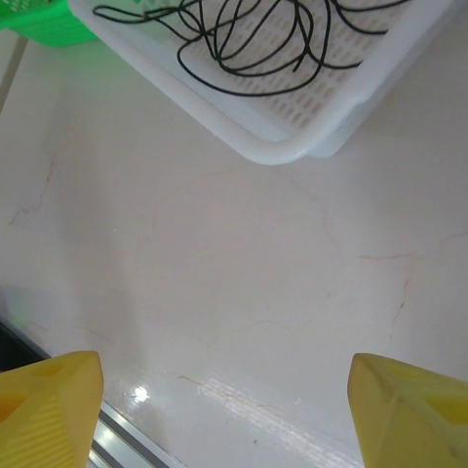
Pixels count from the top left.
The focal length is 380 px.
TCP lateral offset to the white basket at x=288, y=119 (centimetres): 5.5 right
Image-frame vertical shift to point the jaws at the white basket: up
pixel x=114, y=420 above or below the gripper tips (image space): below
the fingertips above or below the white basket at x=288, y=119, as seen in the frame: below
